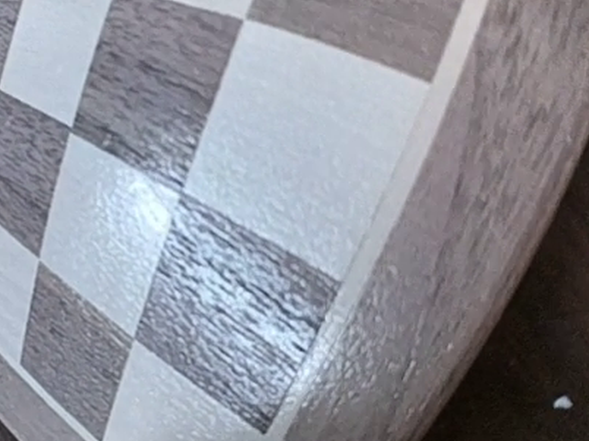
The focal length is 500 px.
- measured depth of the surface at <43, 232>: 0.132 meters
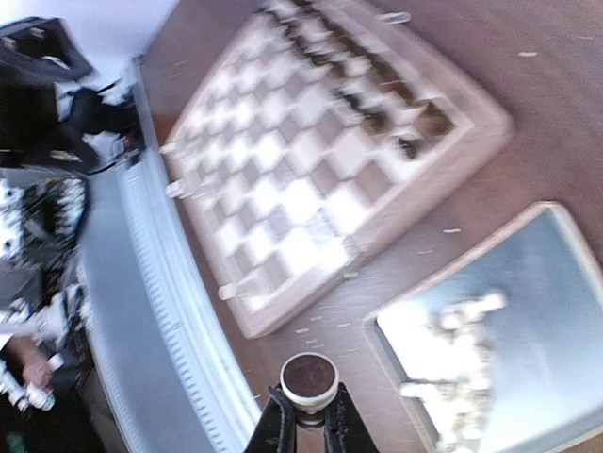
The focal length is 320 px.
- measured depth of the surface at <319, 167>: 0.248 meters
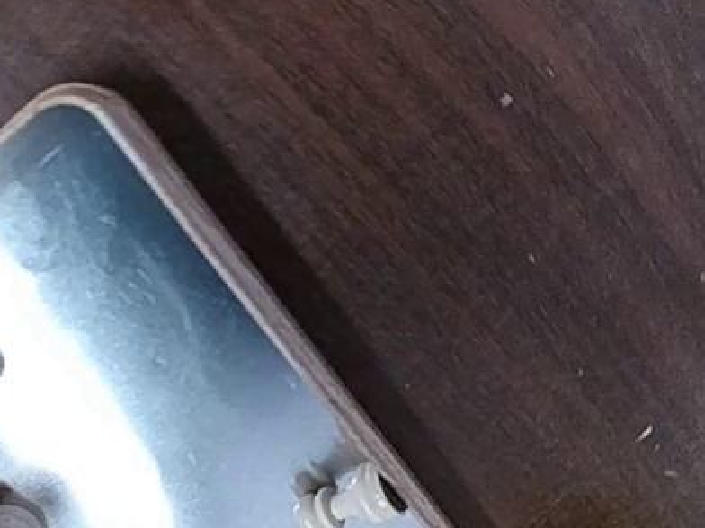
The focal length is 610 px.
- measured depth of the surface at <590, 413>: 0.159 meters
